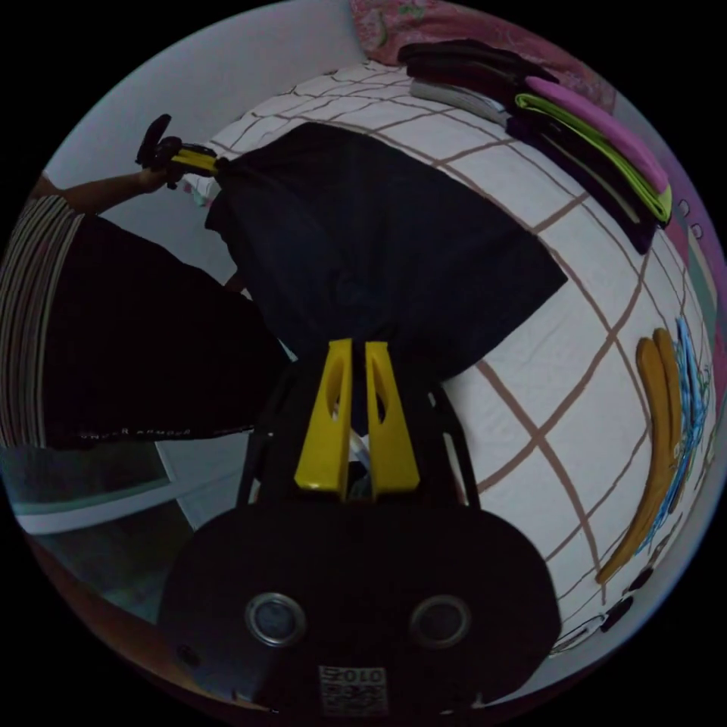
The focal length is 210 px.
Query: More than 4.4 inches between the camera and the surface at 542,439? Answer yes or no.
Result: Yes
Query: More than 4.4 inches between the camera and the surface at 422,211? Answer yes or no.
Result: Yes
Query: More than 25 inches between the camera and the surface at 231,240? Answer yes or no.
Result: No
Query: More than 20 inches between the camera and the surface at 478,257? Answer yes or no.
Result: No
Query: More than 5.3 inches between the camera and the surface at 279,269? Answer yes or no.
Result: Yes
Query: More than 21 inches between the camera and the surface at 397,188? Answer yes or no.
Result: No
